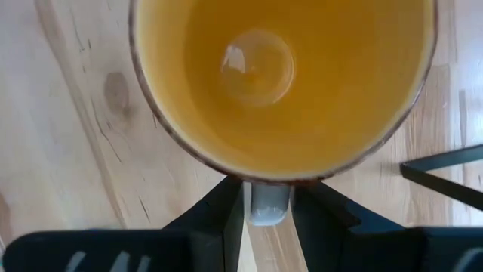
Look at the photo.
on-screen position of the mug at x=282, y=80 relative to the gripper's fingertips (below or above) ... above
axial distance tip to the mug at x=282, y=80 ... 5.2 centimetres
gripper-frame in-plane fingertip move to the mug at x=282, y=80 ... right 1.1 centimetres, up 3.5 centimetres
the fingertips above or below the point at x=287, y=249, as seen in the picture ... above
